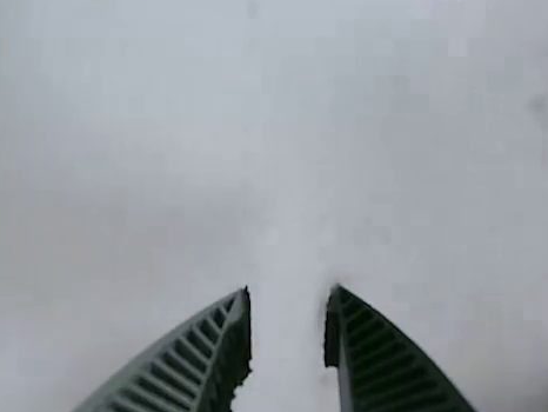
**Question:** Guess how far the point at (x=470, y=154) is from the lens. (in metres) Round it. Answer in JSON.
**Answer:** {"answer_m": 0.17}

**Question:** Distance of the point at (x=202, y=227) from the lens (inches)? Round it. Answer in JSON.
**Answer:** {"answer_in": 6}

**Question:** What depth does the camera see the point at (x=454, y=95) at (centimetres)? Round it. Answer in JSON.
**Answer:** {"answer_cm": 17}

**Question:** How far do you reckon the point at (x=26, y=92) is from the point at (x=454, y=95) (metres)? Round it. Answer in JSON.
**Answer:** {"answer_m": 0.13}

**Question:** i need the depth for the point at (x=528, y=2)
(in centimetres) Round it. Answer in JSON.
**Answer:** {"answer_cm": 17}

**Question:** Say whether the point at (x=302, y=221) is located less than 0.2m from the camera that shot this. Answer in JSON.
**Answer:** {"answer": true}

